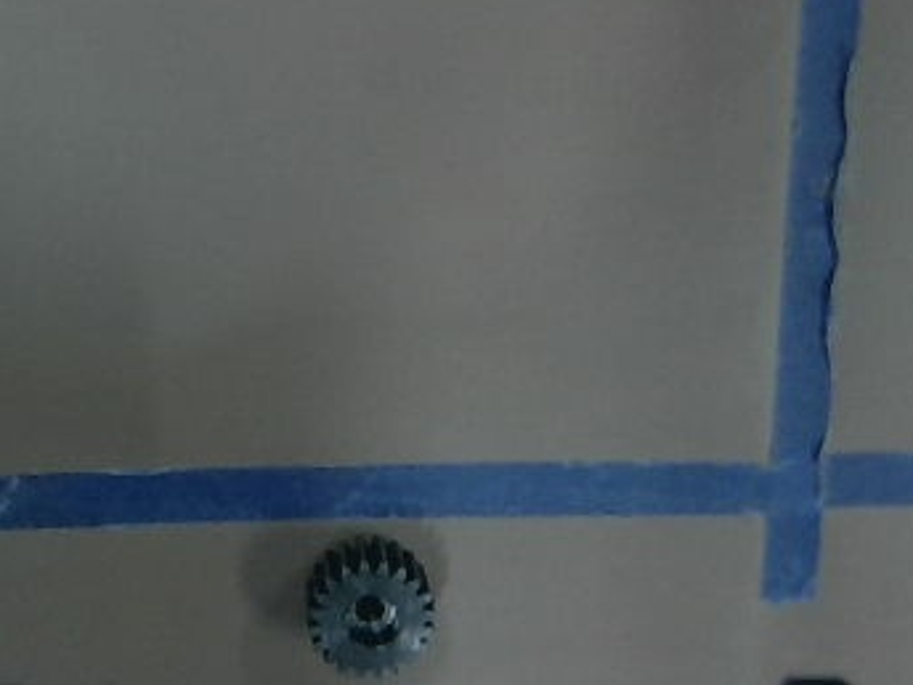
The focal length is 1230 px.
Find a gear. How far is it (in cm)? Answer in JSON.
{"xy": [372, 596], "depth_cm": 20.9}
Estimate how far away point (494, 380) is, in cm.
21.1
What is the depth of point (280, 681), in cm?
22.0
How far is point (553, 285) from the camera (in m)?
0.208
